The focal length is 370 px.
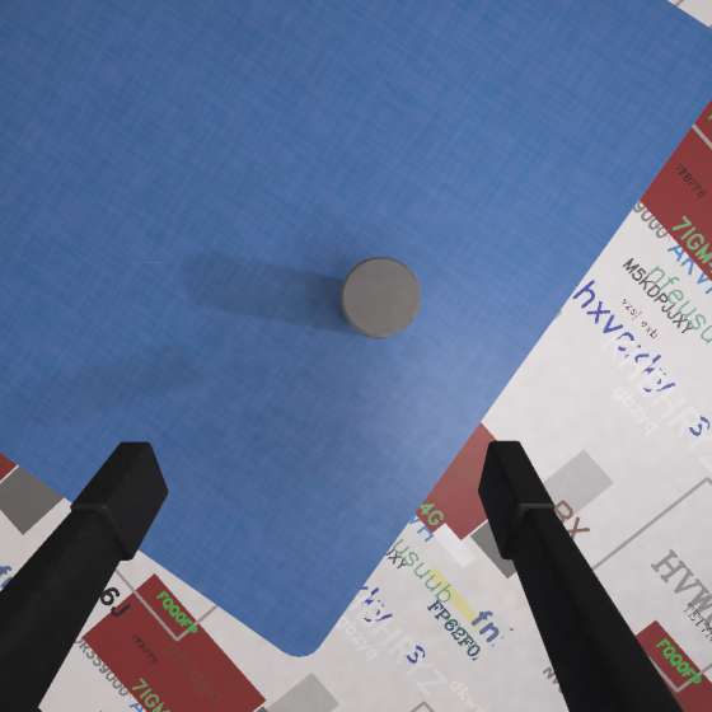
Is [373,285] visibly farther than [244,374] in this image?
No

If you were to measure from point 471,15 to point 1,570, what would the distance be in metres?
0.452

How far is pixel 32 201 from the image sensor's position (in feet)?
0.758

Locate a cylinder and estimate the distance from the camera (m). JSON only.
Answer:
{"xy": [380, 296], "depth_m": 0.139}

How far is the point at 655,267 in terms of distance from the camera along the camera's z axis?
0.703ft

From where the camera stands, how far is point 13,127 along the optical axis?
0.230 m

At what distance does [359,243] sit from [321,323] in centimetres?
5.3

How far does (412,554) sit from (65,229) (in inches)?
11.66

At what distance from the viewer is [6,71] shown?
0.750 ft

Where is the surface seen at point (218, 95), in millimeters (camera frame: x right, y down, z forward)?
(-83, -157, 223)

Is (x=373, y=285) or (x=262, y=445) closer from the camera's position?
(x=373, y=285)

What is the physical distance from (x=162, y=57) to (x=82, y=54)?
0.050m

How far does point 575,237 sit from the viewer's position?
0.707 feet

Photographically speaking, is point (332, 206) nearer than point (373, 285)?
No

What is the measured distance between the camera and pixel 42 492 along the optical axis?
0.239m

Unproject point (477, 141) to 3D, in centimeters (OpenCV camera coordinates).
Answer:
(7.1, -12.5, 21.6)

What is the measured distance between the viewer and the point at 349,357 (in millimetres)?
225

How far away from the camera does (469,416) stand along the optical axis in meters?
0.223
